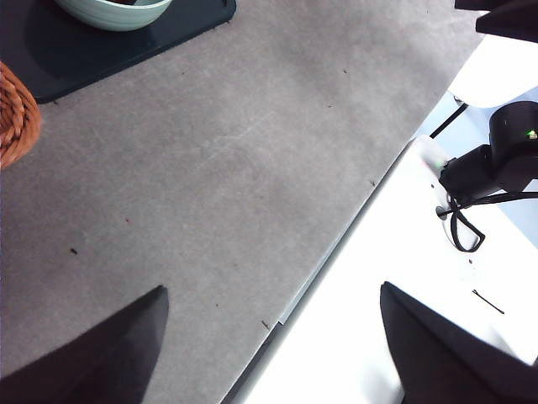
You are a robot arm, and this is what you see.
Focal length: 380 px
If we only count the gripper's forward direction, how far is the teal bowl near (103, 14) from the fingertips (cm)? Moving straight along its axis, the tool tip reaches the level of the teal bowl after 22.8 centimeters.
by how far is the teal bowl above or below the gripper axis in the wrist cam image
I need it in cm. The end-effector-frame vertical offset from the gripper line to the teal bowl comes out to 10.4 centimeters up.
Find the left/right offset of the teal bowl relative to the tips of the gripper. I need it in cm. With respect to the gripper tips, the lateral displacement of the teal bowl is 13.6 centimeters to the left.
